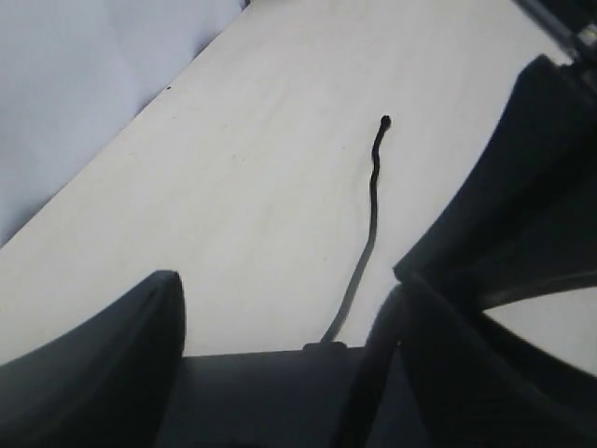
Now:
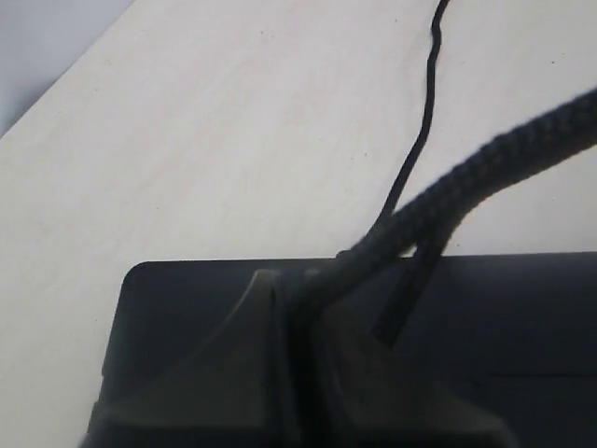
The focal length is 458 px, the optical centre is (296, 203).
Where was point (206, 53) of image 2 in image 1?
[185, 173]
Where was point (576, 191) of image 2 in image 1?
hidden
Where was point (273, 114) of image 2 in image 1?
[244, 224]
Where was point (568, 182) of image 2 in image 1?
hidden
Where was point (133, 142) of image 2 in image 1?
[119, 251]
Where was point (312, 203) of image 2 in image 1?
[279, 303]
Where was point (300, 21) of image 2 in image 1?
[265, 146]
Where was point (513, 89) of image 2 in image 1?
[439, 203]
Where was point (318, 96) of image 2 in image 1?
[282, 209]
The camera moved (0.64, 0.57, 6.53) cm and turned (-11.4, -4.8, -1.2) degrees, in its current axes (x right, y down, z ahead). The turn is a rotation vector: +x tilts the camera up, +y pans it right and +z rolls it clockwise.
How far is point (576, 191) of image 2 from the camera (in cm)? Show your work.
Match in image 1: hidden, so can't triangulate
Depth ≈ 31.8 cm
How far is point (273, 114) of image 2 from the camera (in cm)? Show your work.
Match in image 1: (244, 224)
Lens distortion: small
Corrected for the turn = (244, 224) rotated by (11.4, 4.8, 1.2) degrees = (283, 132)
Shift in y = 132 - 114 = 18 px
Pixels from centre = 132 - 203 = -71 px
Depth = (focal length * move down - pixels from centre * move ahead) / shift = (458 * 0.57 - (-71) * 6.53) / 18 = (261.06 - (-463.63)) / 18 = 724.69 / 18 = 40.3 cm
